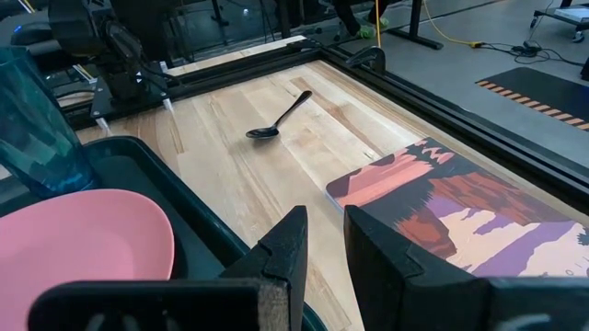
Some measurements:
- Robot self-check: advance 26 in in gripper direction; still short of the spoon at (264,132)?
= no
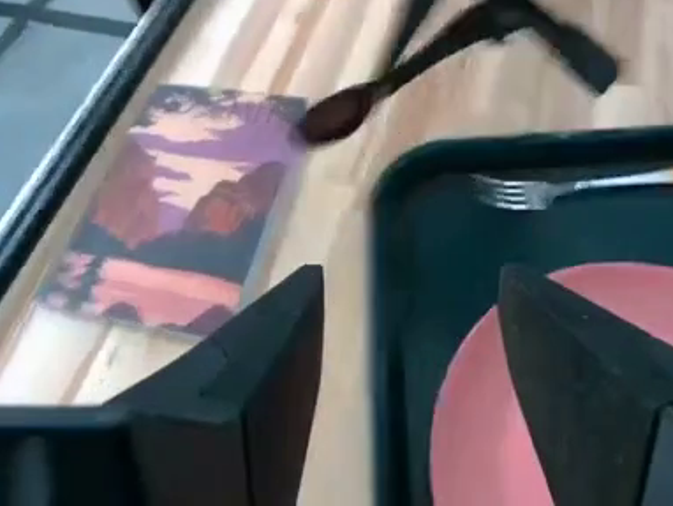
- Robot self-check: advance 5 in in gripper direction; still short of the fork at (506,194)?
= yes
